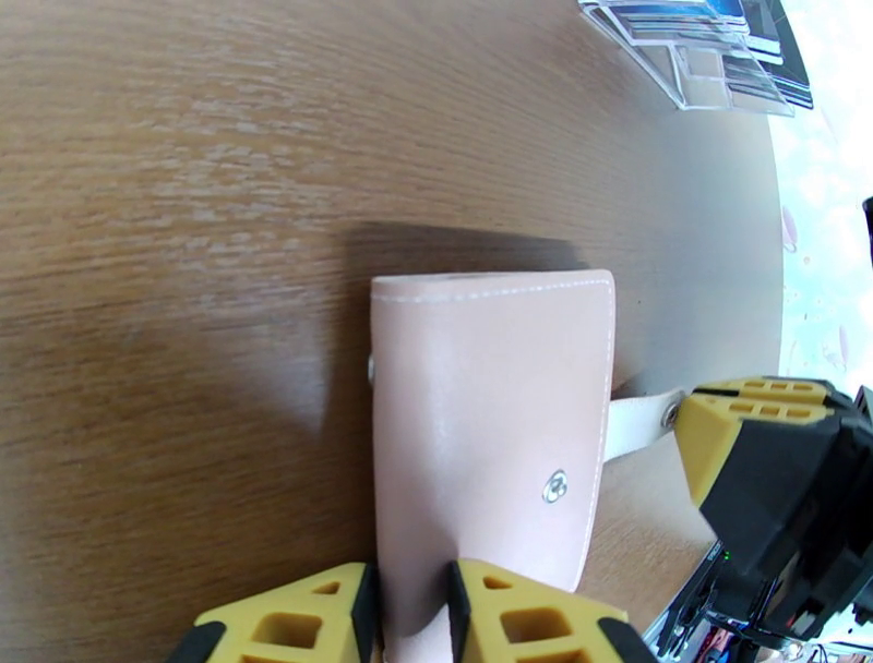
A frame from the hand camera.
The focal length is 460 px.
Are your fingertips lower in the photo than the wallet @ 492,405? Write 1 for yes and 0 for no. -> 1.
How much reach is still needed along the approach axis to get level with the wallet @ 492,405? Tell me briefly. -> 0.011 m in the pointing direction.
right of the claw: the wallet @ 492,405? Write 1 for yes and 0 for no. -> 1
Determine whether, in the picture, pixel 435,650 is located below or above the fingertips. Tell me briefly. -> Pixel 435,650 appears below the fingertips in the picture.
